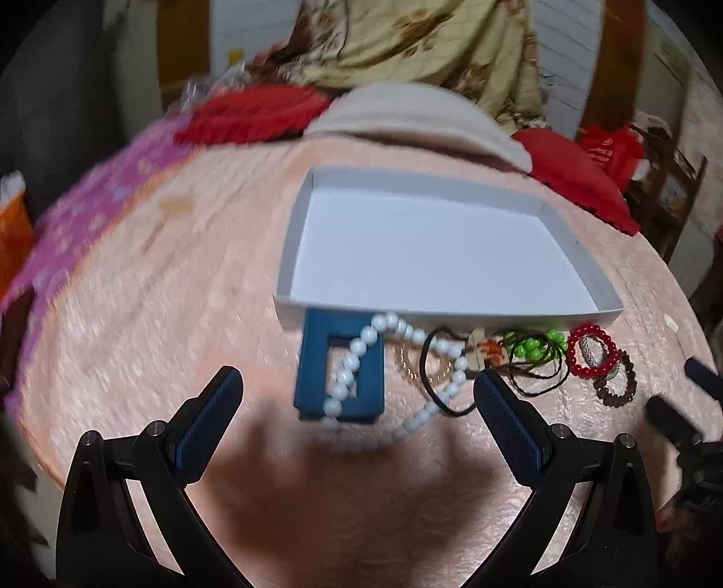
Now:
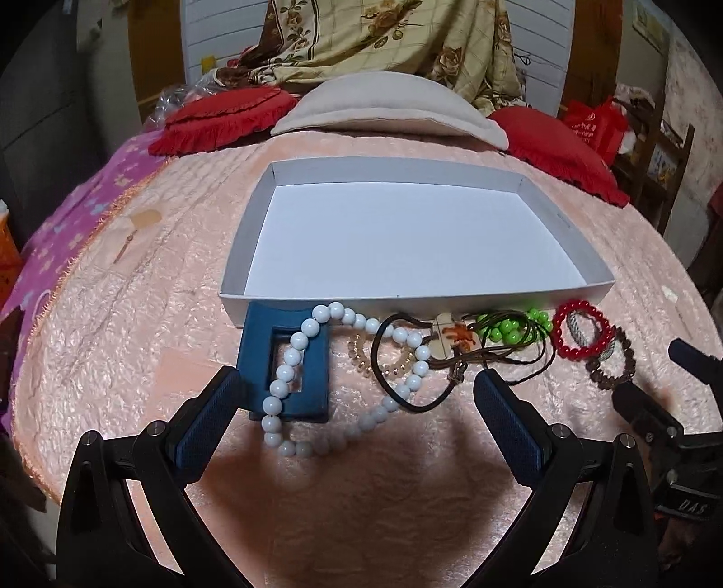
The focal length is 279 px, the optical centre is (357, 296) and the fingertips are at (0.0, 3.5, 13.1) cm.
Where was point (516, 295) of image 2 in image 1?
[537, 317]
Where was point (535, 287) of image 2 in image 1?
[553, 310]
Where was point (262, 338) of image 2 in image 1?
[319, 343]
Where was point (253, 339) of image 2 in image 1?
[312, 343]
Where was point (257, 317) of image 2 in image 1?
[315, 323]
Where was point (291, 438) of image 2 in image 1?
[343, 438]
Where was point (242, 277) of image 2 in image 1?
[289, 280]
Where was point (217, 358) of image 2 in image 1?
[265, 358]
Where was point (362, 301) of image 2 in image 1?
[406, 313]
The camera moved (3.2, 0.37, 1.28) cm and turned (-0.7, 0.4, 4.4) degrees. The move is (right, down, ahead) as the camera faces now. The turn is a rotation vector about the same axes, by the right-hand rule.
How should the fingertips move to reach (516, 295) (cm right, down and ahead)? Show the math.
In image 1: (537, 317)
Lens distortion: too large to triangulate
Depth by eye ≈ 17.3 cm
Right of the camera ≈ 11.1 cm
Down from the camera ≈ -0.1 cm
Offset = (right, down, depth) − fingertips = (11.1, -0.1, 17.3) − (0.0, 3.5, 13.1) = (11.1, -3.6, 4.2) cm
Would closing now pinch that exact spot? no
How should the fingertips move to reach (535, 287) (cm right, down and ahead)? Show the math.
In image 1: (553, 310)
Lens distortion: too large to triangulate
Depth by eye ≈ 21.4 cm
Right of the camera ≈ 16.0 cm
Down from the camera ≈ -0.8 cm
Offset = (right, down, depth) − fingertips = (16.0, -0.8, 21.4) − (0.0, 3.5, 13.1) = (16.0, -4.3, 8.3) cm
Would closing now pinch that exact spot? no
